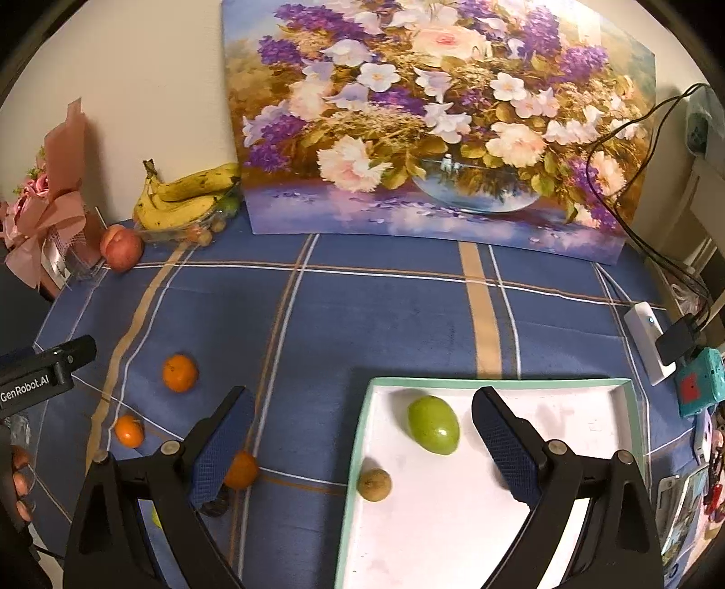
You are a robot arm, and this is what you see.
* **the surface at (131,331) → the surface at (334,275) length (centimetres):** 29.5
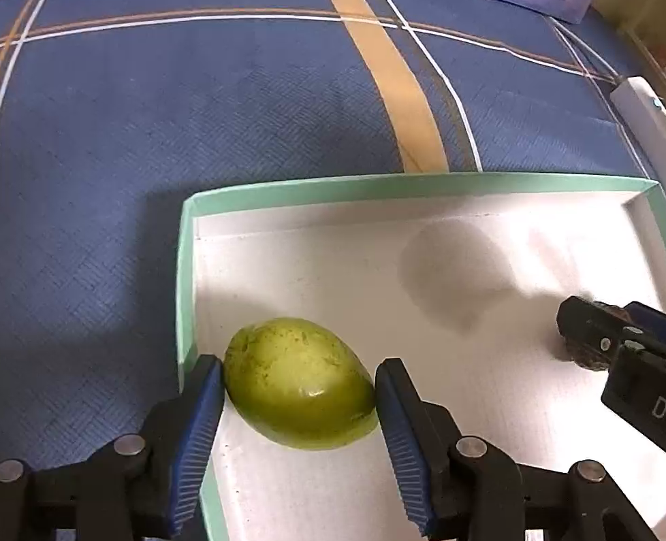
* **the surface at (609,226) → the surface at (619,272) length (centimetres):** 3.1
